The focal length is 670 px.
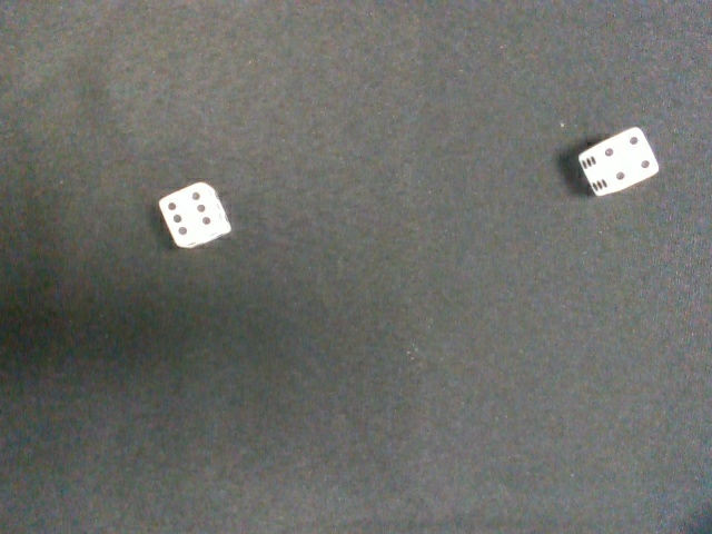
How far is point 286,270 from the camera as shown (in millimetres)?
229

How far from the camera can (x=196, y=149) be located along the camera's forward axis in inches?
9.06

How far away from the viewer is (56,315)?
231 millimetres

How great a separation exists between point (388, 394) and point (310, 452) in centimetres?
3.3

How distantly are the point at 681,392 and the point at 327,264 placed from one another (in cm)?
12.4

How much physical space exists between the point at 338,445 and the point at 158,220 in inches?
3.84

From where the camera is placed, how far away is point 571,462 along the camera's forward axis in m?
0.226

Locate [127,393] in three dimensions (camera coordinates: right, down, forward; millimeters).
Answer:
(-78, 42, 230)

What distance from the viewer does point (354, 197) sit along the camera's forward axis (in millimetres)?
229

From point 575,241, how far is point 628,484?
8.2cm

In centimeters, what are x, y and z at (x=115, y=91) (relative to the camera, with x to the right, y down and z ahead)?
(-8.2, -6.0, 23.1)

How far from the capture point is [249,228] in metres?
0.230

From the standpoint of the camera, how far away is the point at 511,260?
0.227m

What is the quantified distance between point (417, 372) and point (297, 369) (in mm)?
41

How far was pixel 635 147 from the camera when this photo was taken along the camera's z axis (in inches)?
8.36

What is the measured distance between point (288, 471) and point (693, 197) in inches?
6.40

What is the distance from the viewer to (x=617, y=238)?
0.743 ft

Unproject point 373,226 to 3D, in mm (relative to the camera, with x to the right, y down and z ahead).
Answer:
(5, -14, 228)
